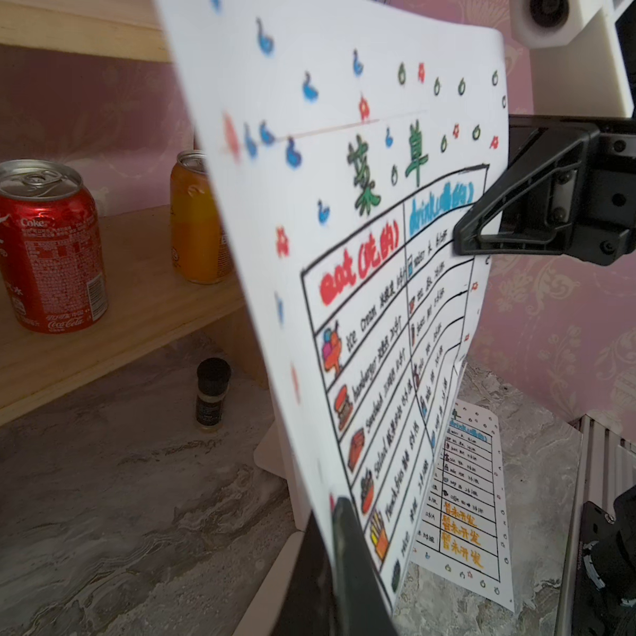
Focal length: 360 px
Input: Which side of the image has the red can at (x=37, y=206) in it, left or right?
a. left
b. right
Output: a.
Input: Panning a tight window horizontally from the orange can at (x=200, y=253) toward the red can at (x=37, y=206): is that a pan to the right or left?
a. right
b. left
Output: b.
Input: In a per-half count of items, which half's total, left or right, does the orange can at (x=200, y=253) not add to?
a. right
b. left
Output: a.
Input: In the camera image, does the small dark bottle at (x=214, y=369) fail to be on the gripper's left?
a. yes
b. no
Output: b.
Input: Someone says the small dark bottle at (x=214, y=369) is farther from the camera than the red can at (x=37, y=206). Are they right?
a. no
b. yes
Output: b.
